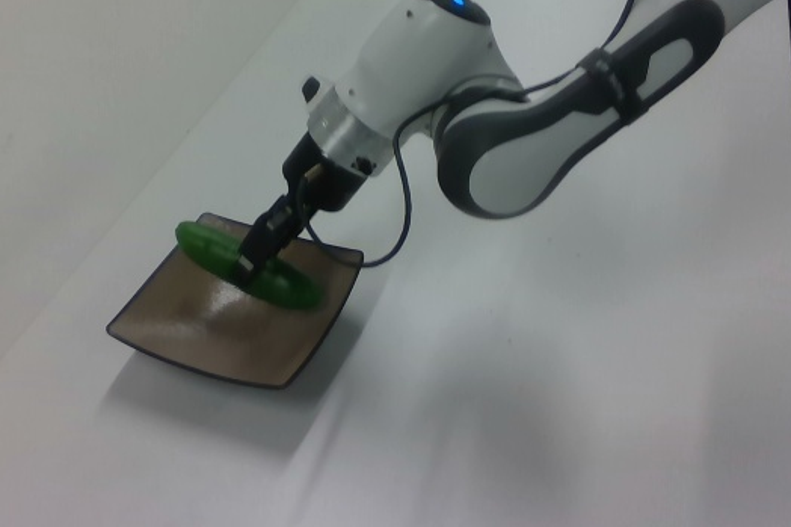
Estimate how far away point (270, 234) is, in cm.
85.6
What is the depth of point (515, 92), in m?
0.81
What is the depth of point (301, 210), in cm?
87.7
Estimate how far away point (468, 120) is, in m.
0.78
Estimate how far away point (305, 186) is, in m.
0.86
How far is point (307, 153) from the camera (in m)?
0.86
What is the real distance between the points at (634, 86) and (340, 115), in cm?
25.1
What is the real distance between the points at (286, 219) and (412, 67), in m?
0.20
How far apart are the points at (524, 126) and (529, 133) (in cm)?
0.7
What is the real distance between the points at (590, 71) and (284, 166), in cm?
29.9
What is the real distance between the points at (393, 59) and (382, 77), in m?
0.02
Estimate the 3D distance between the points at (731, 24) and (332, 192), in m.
0.37
